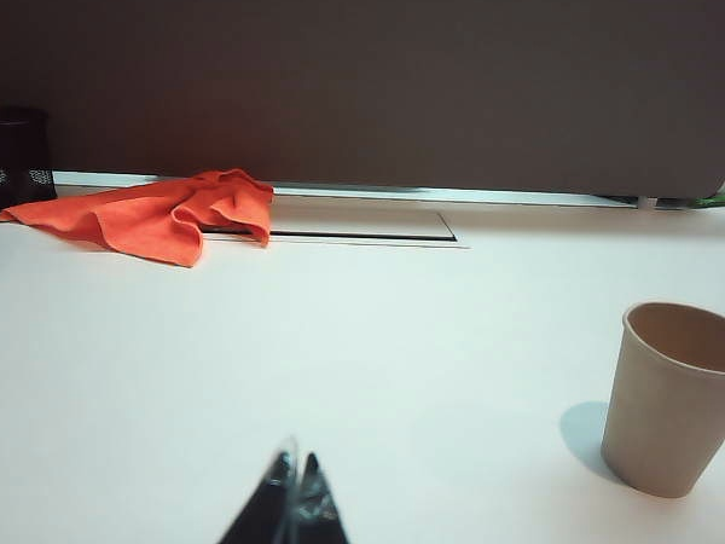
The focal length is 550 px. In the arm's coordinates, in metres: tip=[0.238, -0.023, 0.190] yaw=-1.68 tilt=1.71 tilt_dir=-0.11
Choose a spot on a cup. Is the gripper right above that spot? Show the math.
Cup: pixel (667, 397)
Where the gripper would land: below the image
Offset right in the image: about 0.176 m
Offset up in the image: about 0.167 m
Image right, in the arm's axes = (cos(yaw), sin(yaw)) = (cos(-1.68), sin(-1.68)) = (-0.109, -0.994)
Image up, in the arm's axes = (-sin(yaw), cos(yaw)) = (0.994, -0.109)
Move = offset right * image right + offset up * image up = 0.176 * (-0.109, -0.994) + 0.167 * (0.994, -0.109) = (0.147, -0.193) m
Goal = tip + move = (0.238, -0.023) + (0.147, -0.193) = (0.385, -0.216) m
Distance to move = sqrt(0.147^2 + (-0.193)^2) = 0.243 m
Lined up (within 0.02 m)? 0.243 >= 0.02, so no
